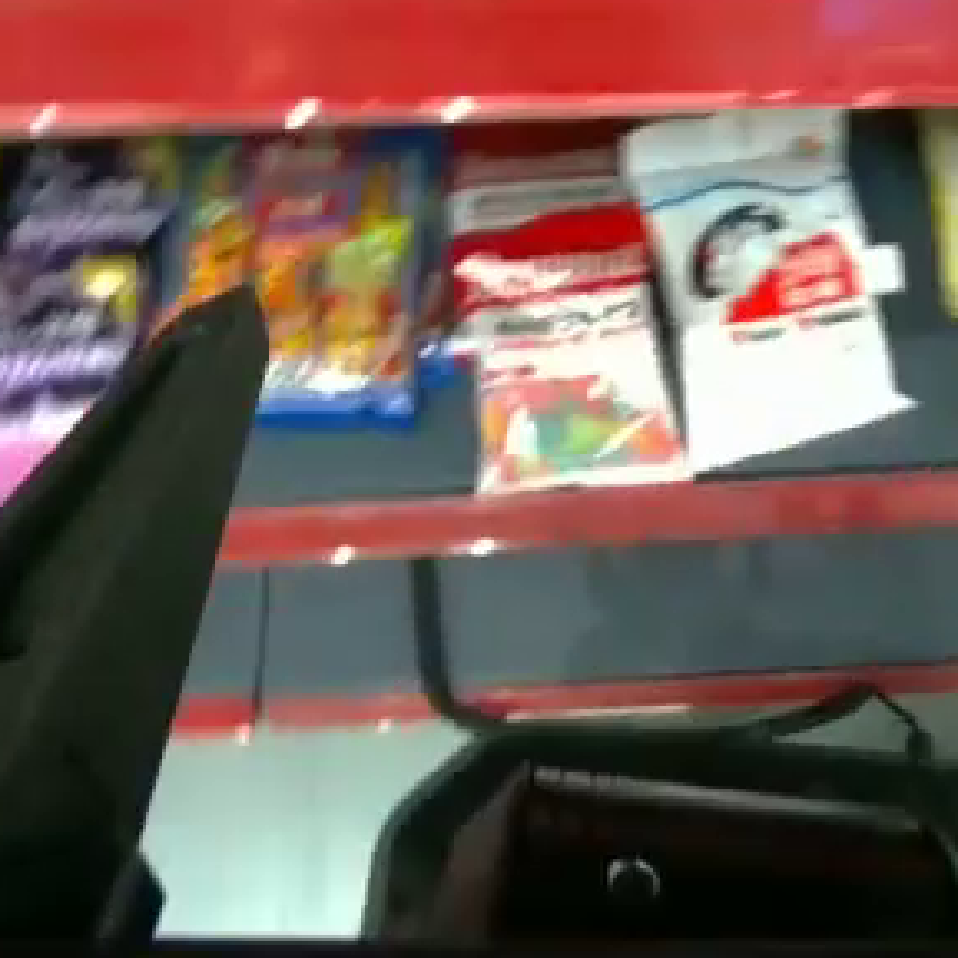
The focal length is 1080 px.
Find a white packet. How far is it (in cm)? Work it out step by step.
Position in the image: (740, 177)
Opposite edges: (667, 300), (864, 254)
Size in the image = sqrt((864 - 667)**2 + (300 - 254)**2) = 202 px
Actual size ~ 12.5 cm
Distance = focal length * actual size / size in the image = 1080 * 12.5 / 202 = 66.8 cm
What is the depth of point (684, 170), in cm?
66.6
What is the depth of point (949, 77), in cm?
28.2
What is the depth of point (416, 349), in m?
0.65
